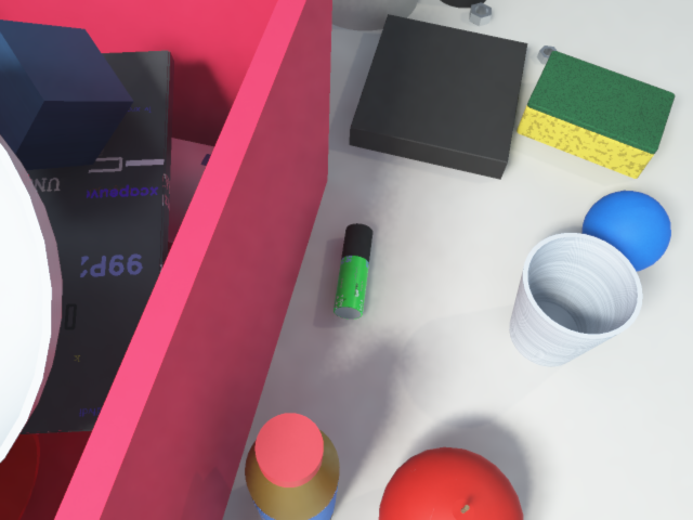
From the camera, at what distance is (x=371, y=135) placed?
53.8 centimetres

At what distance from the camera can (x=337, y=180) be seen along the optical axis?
537 mm

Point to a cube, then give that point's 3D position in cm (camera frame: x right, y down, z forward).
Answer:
[56, 95], at (-13.4, -7.6, 30.3)

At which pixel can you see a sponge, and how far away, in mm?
(597,114), 532 mm

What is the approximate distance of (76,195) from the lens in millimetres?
359

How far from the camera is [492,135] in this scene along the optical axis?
537 millimetres

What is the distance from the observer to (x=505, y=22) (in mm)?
639

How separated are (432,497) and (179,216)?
0.242 meters

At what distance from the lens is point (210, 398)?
12.02 inches

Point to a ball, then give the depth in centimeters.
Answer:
(630,226), 45.8 centimeters

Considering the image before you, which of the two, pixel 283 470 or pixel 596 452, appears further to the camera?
pixel 596 452

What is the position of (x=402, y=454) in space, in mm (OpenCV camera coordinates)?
(37, 127, 430)

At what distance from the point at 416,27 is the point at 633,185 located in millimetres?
236

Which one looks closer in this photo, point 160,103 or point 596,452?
point 160,103

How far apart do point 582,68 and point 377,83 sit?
17.4cm

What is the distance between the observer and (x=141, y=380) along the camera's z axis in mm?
221

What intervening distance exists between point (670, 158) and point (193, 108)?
40.0 centimetres

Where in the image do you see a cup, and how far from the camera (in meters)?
[572, 298], 0.471 meters

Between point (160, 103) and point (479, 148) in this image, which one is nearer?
point (160, 103)

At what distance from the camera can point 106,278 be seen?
0.345 metres

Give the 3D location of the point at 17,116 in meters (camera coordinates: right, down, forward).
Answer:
(-0.155, -0.068, 0.309)
